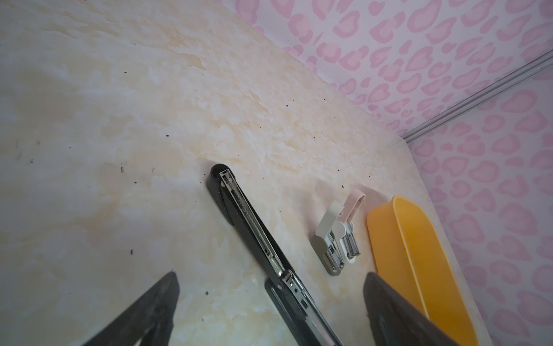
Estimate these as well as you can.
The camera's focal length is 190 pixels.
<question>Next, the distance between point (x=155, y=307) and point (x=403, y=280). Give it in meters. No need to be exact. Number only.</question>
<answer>0.36</answer>
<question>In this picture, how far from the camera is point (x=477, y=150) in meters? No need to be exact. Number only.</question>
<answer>0.67</answer>
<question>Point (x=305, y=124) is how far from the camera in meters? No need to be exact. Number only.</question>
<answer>0.42</answer>
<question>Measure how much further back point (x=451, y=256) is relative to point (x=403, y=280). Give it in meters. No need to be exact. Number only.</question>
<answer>0.28</answer>
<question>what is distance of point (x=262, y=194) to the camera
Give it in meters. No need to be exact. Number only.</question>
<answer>0.28</answer>
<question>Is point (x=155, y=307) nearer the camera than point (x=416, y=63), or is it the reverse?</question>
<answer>point (x=155, y=307)</answer>
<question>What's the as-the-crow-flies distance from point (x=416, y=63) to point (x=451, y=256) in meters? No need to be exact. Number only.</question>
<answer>0.56</answer>
